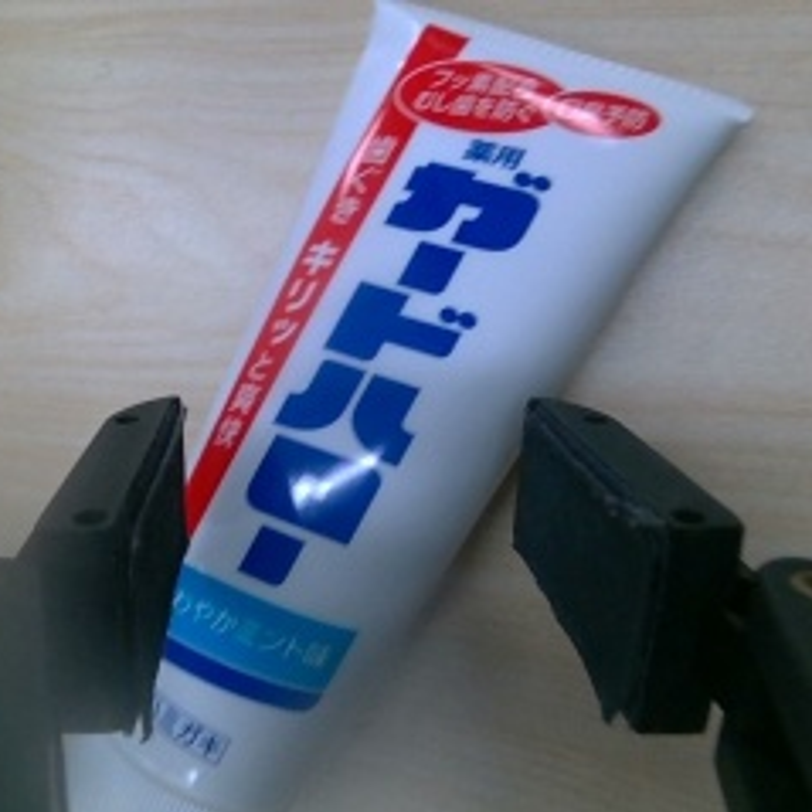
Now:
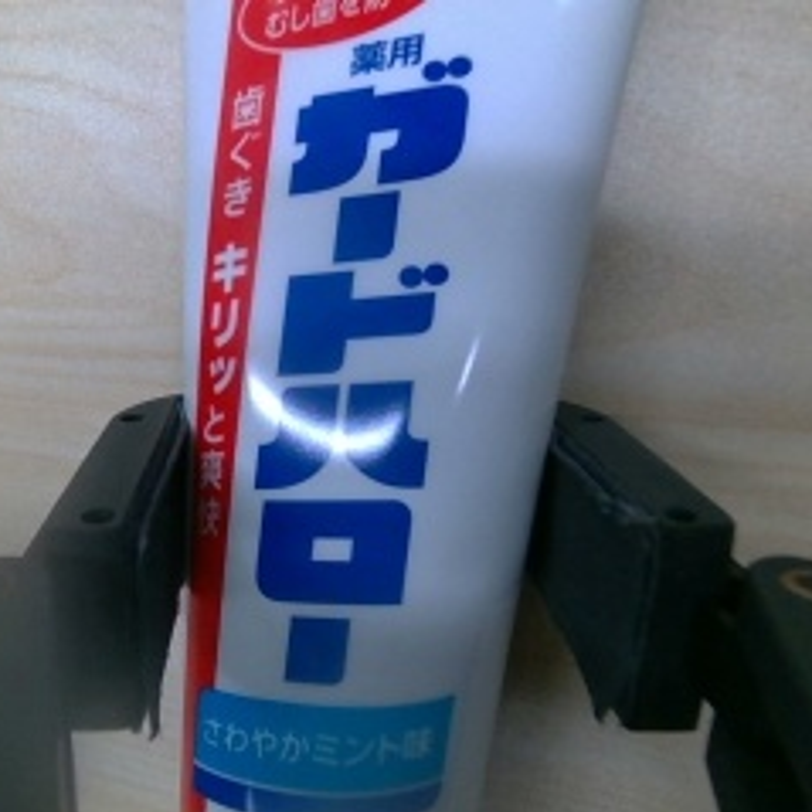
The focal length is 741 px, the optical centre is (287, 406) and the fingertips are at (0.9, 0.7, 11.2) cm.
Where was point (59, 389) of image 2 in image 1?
[108, 393]
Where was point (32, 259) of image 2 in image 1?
[99, 294]
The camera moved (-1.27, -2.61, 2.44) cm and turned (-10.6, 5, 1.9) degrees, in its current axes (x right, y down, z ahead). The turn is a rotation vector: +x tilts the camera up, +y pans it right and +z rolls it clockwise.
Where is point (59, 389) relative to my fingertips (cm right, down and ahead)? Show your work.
Same point in image 1: (108, 393)
Lens distortion: small
Corrected for the turn = (108, 393) rotated by (10.6, -5, -1.9) degrees = (31, 259)
Shift in y = 259 - 389 = -130 px
Pixels from centre = 259 - 406 = -147 px
Depth = (focal length * move down - pixels from centre * move ahead) / shift = (741 * (-2.61) - (-147) * 2.44) / (-130) = (-1934.01 - (-358.68)) / (-130) = -1575.33 / (-130) = 12.1 cm
Right of the camera = (x - centre x) * depth / focal length = (59 - 287) * 12.1 / 741 = -3.7 cm
Down from the camera = (y - centre y) * depth / focal length = (389 - 406) * 12.1 / 741 = -0.3 cm
Offset = (right, down, depth) - fingertips = (-3.7, -0.3, 12.1) - (0.9, 0.7, 11.2) = (-4.6, -1.0, 0.9) cm
Would closing now pinch that exact spot? maybe
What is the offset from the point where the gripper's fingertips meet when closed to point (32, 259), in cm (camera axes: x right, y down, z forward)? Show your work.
Same point in image 1: (99, 294)
Lens distortion: small
Corrected for the turn = (99, 294) rotated by (10.6, -5, -1.9) degrees = (11, 151)
Shift in y = 151 - 259 = -108 px
Pixels from centre = 151 - 406 = -255 px
Depth = (focal length * move down - pixels from centre * move ahead) / shift = (741 * (-2.61) - (-255) * 2.44) / (-108) = (-1934.01 - (-622.2)) / (-108) = -1311.81 / (-108) = 12.1 cm
Right of the camera = (x - centre x) * depth / focal length = (32 - 287) * 12.1 / 741 = -4.2 cm
Down from the camera = (y - centre y) * depth / focal length = (259 - 406) * 12.1 / 741 = -2.4 cm
Offset = (right, down, depth) - fingertips = (-4.2, -2.4, 12.1) - (0.9, 0.7, 11.2) = (-5.1, -3.1, 0.9) cm
Would closing now pinch that exact spot? no
